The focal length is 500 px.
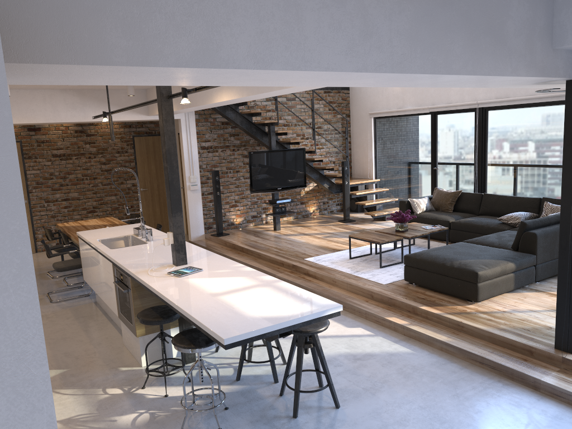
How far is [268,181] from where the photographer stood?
29.4 ft

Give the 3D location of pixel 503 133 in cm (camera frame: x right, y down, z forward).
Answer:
(352, -143, 803)

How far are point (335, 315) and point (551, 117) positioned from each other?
5.98m

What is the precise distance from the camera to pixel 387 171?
10333 mm

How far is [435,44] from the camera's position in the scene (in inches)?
105

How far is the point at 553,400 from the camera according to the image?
140 inches

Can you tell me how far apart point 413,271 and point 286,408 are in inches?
101

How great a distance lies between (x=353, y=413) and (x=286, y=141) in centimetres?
644

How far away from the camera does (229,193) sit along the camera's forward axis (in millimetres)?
9609

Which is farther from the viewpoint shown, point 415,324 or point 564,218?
point 415,324

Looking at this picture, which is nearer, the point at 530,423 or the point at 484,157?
the point at 530,423

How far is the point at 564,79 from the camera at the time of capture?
11.3ft

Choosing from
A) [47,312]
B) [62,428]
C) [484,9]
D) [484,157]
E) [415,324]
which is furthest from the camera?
[484,157]

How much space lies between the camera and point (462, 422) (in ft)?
11.0

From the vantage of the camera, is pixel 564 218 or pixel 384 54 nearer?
pixel 384 54

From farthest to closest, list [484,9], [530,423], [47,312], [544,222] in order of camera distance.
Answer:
[47,312], [544,222], [530,423], [484,9]

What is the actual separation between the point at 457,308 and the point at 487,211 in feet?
11.0

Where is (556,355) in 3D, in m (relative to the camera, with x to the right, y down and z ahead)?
(2.08, 1.03, 3.81)

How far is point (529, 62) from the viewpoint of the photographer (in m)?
3.12

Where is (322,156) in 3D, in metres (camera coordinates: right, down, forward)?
(0.78, -1.41, 10.70)

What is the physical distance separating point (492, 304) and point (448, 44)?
309cm

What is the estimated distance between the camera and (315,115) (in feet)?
30.6

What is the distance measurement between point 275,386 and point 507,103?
612cm
